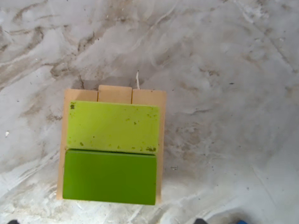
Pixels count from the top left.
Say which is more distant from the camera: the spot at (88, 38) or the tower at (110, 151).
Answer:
spot at (88, 38)
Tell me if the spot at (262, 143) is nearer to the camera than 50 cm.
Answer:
yes
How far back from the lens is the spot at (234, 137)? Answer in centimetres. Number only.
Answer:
18.4
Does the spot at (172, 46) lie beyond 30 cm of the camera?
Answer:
no
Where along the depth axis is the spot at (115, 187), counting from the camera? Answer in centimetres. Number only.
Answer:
13.6
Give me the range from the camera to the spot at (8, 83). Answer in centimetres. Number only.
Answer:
15.4
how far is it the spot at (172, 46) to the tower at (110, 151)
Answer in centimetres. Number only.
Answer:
9.5
